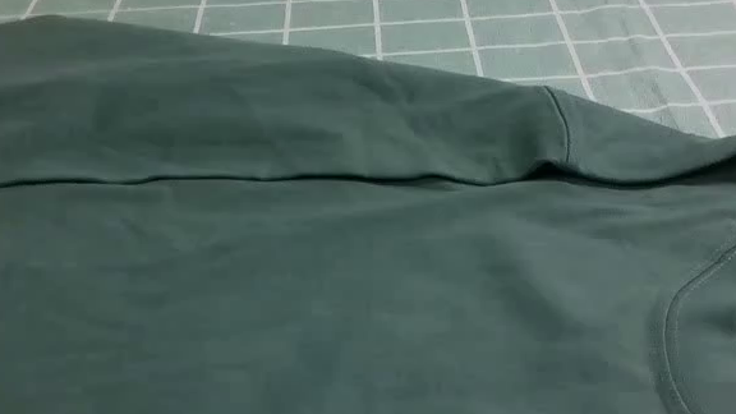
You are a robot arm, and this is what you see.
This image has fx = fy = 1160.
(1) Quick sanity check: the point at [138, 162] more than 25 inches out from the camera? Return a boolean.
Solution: false
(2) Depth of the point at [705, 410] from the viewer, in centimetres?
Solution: 34.3 centimetres
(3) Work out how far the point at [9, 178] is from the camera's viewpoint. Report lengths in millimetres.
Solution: 486 millimetres
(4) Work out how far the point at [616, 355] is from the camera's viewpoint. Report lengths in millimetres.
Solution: 370 millimetres
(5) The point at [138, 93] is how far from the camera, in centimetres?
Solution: 51.6 centimetres
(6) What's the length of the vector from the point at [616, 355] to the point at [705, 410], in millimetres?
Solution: 37 millimetres
